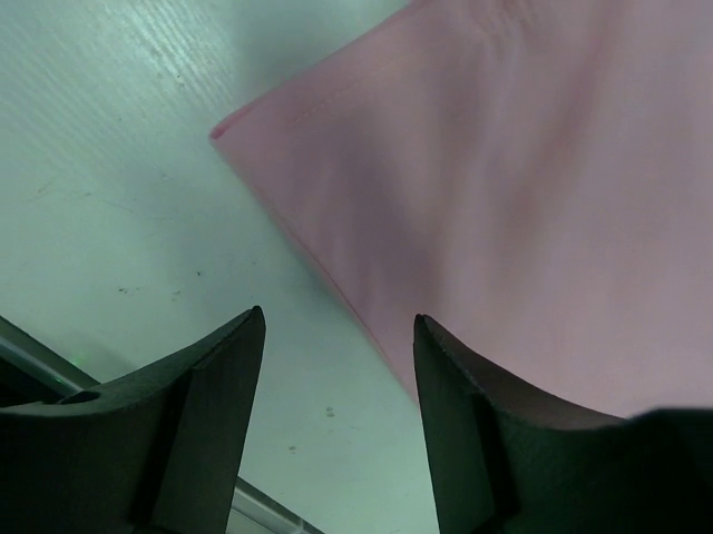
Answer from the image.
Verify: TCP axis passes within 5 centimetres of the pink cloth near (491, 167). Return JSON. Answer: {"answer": false}
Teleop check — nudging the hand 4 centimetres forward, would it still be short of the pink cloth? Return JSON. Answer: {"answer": true}
